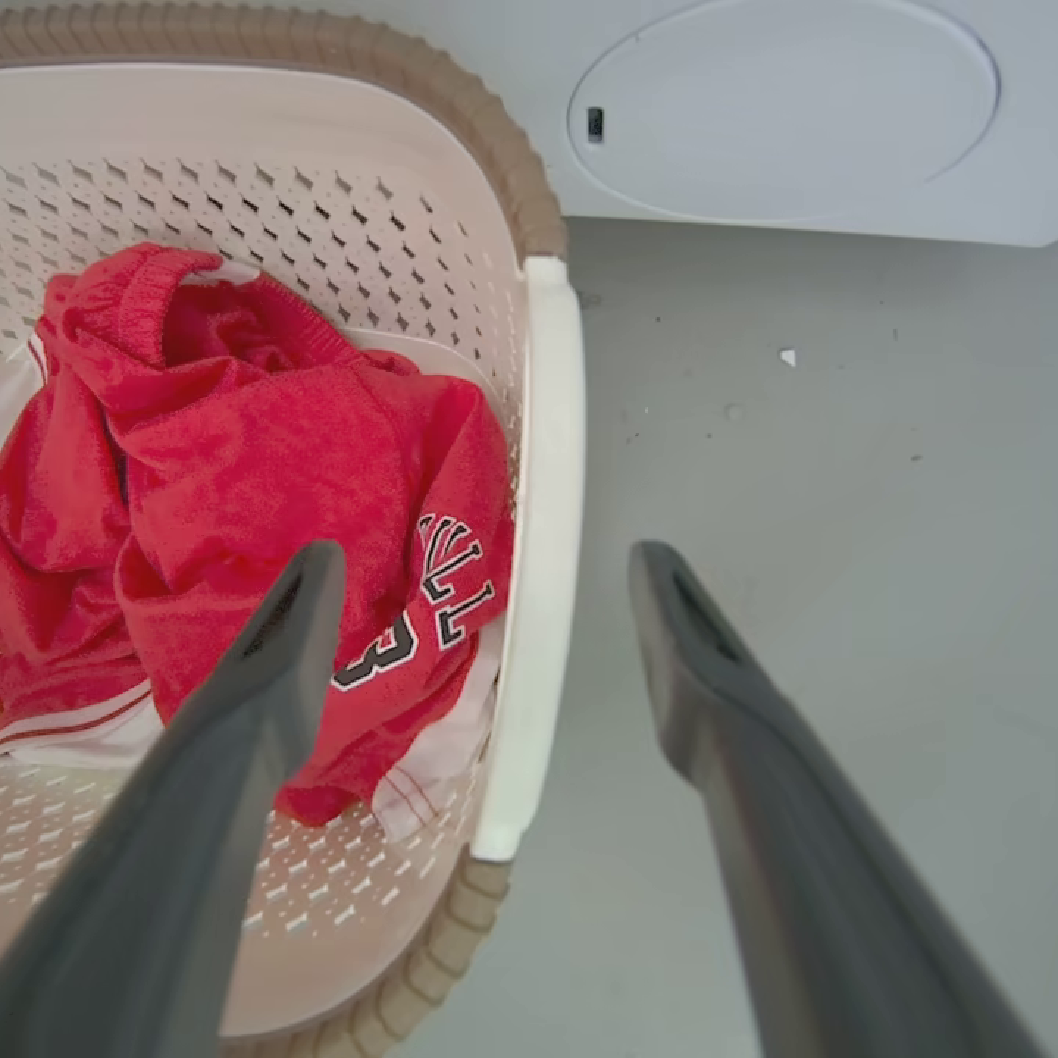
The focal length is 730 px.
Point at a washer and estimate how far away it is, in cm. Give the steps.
Location: (785, 102)
Endpoints: (570, 115), (992, 115)
Size in the image = 992 - 570 = 422 px
True size ≈ 12.2 cm
Distance from the camera = focal length × true size / size in the image = 730 × 12.2 / 422 = 21.1 cm
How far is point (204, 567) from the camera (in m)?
0.253
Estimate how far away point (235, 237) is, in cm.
27.4
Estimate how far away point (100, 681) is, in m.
0.300
